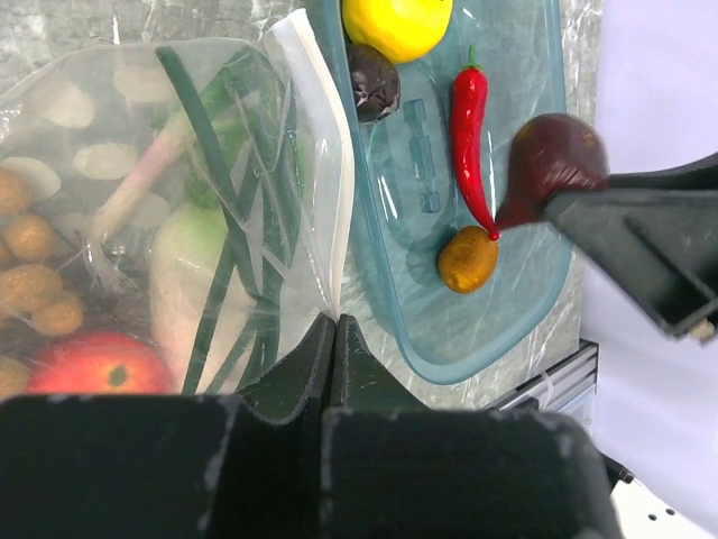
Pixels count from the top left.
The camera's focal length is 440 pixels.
Operator: Checking alignment: is the yellow round fruit seen at [402, 28] over 2 cm off the gripper's pointing line?
Robot: Yep
Operator: Is the red chili within 50 cm of the gripper's fingertips by straight-line distance?
Robot: Yep
Operator: In image coordinates, is the end effector's position left of the teal tray seen at [410, 208]?
Robot: Yep
Operator: To put the teal tray seen at [410, 208] at the yellow round fruit seen at [402, 28], which way in the frame must it move? Answer with up or down.
Robot: up
